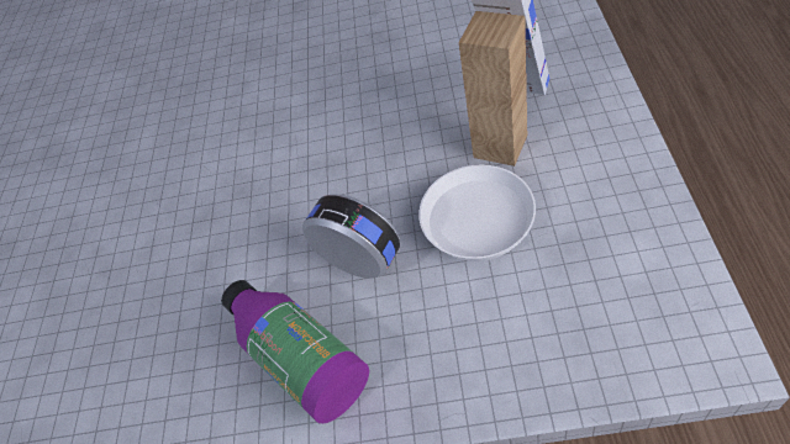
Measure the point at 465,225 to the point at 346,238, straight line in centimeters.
12.7

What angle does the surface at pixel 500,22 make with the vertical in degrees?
90

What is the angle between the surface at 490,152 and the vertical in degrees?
0

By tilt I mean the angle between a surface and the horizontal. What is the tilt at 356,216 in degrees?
22

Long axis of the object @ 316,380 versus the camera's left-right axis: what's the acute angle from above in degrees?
43

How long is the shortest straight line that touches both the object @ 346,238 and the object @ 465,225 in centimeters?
2.8

